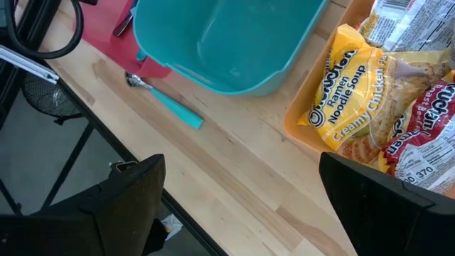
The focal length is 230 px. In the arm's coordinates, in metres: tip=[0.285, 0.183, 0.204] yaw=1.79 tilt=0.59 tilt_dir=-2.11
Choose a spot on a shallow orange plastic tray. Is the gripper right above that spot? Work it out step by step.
Shallow orange plastic tray: pixel (304, 127)
Spot straight below the gripper: (305, 145)
Gap right in the picture ≈ 0.002 m
Gap up in the picture ≈ 0.023 m
Picture right, in the arm's axes = (cos(yaw), sin(yaw)) = (cos(1.79), sin(1.79)) = (-0.217, 0.976)
Picture up, in the arm's axes = (-sin(yaw), cos(yaw)) = (-0.976, -0.217)
Move = gap right × picture right + gap up × picture up = 0.002 × (-0.217, 0.976) + 0.023 × (-0.976, -0.217) = (-0.023, -0.003) m
New position = tip + move = (0.285, 0.183) + (-0.023, -0.003) = (0.262, 0.180) m
Distance to move = √((-0.023)² + (-0.003)²) = 0.023 m
Lined up (within 0.02 m)? 0.023 ≥ 0.02, so no
